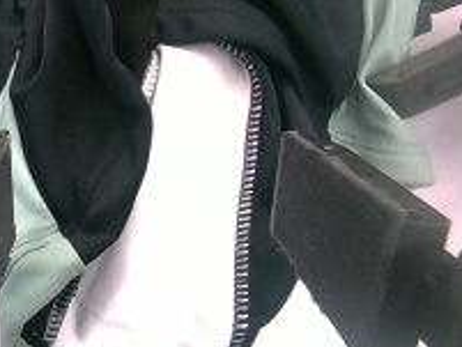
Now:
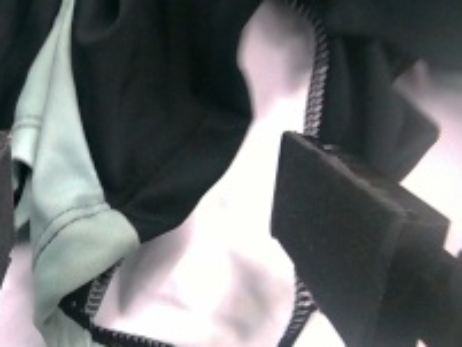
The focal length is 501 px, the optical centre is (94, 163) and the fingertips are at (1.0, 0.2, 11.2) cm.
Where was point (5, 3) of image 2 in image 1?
out of view
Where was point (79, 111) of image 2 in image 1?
[23, 153]
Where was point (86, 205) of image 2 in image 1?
[37, 238]
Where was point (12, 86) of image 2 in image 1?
out of view
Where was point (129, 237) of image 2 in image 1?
[75, 263]
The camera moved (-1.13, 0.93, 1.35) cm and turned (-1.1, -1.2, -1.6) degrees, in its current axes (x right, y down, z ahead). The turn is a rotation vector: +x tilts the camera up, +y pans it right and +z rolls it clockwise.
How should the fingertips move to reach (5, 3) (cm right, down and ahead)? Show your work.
Same point in image 1: out of view, so can't triangulate
Estimated depth ≈ 18.9 cm
Right of the camera = (x - centre x) × depth / focal length = (5 - 94) × 18.9 / 501 = -3.4 cm
Down from the camera = (y - centre y) × depth / focal length = (3 - 163) × 18.9 / 501 = -6.0 cm
From the fingertips = (right, down, depth) - fingertips = (-3.4, -6.0, 18.9) - (1.0, 0.2, 11.2) = (-4.4, -6.2, 7.7) cm
Would the fingertips close on that exact spot? no
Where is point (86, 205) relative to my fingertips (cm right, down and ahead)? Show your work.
Same point in image 1: (37, 238)
Lens distortion: small
Corrected for the turn = (37, 238) rotated by (1.1, 1.2, 1.6) degrees = (46, 227)
Shift in x = 46 - 86 = -40 px
Pixels from centre = 46 - 94 = -48 px
Depth = (focal length × move right - pixels from centre × move ahead) / shift = (501 × (-1.13) - (-48) × 1.35) / (-40) = (-566.13 - (-64.8)) / (-40) = -501.33 / (-40) = 12.5 cm
Right of the camera = (x - centre x) × depth / focal length = (86 - 94) × 12.5 / 501 = -0.2 cm
Down from the camera = (y - centre y) × depth / focal length = (205 - 163) × 12.5 / 501 = 1.0 cm
From the fingertips = (right, down, depth) - fingertips = (-0.2, 1.0, 12.5) - (1.0, 0.2, 11.2) = (-1.2, 0.8, 1.3) cm
Would the fingertips close on that exact spot? maybe
